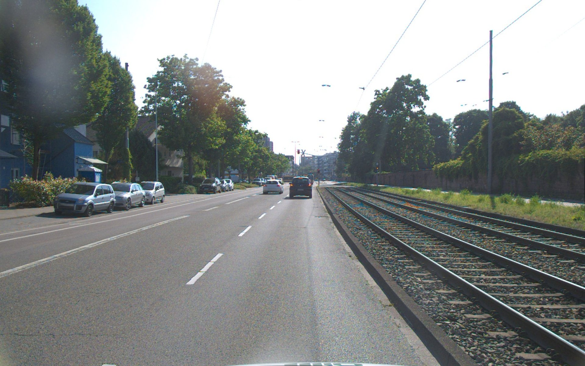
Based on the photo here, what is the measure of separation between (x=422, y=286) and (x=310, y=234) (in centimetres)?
734

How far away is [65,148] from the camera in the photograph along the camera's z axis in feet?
112

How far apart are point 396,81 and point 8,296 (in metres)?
75.5

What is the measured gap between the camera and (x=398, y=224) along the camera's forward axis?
57.3ft

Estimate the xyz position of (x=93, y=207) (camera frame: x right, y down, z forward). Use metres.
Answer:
(-10.09, 1.30, 24.39)

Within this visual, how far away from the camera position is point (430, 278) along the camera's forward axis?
25.5ft

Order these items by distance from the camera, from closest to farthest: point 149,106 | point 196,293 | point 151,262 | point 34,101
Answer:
point 196,293, point 151,262, point 34,101, point 149,106

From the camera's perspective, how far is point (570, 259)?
9397mm

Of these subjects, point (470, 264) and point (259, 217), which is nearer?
point (470, 264)

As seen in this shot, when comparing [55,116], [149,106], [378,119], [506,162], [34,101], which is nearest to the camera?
[34,101]

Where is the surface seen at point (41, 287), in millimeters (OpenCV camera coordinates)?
(-3608, 1447, 6943)

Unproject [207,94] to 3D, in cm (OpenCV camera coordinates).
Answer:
(-1041, -953, 5723)

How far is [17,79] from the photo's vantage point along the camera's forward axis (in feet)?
87.3

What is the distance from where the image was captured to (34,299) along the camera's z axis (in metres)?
6.21

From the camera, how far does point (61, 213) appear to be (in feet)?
77.1

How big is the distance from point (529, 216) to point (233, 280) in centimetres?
1282

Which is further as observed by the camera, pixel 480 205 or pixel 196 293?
pixel 480 205

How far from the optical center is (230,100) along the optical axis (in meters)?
68.9

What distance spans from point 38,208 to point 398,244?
22.7 m

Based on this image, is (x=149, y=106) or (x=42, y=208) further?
(x=149, y=106)

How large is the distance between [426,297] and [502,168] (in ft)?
106

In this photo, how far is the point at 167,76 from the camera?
5509 cm

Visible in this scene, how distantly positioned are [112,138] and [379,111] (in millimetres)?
47026
